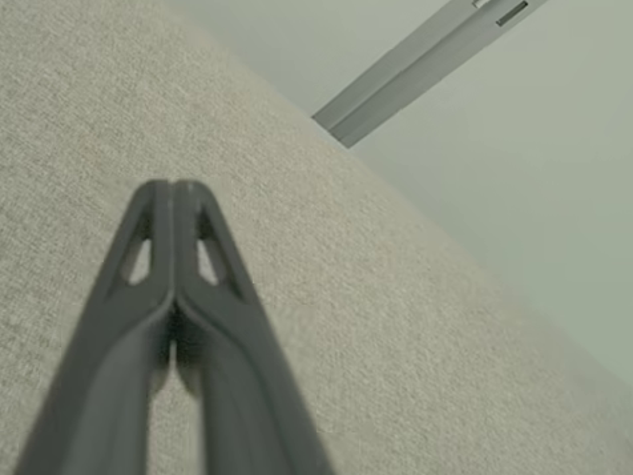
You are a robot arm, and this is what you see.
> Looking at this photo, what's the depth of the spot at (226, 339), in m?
0.072 m
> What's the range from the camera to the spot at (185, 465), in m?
0.213 m
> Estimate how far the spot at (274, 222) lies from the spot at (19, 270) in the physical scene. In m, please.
0.155 m
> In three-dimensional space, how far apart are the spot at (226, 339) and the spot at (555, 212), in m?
0.911 m
